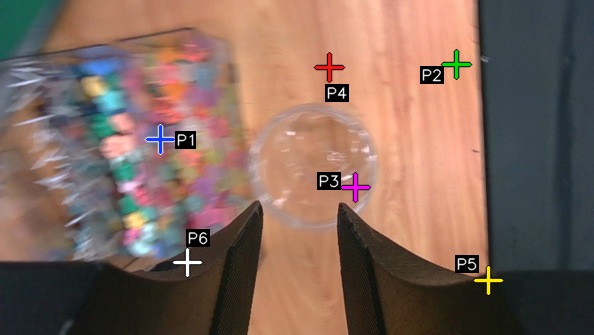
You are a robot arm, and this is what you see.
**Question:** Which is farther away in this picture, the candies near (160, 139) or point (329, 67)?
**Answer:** the candies near (160, 139)

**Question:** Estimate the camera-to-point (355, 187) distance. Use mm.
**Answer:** 294 millimeters

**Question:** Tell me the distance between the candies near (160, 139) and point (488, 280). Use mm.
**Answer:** 328 millimeters

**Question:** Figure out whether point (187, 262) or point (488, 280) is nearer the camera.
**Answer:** point (488, 280)

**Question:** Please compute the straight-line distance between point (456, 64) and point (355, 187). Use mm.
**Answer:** 138 millimeters

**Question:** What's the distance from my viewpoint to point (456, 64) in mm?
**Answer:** 249 millimeters

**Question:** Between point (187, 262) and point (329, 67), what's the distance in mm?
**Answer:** 233 millimeters

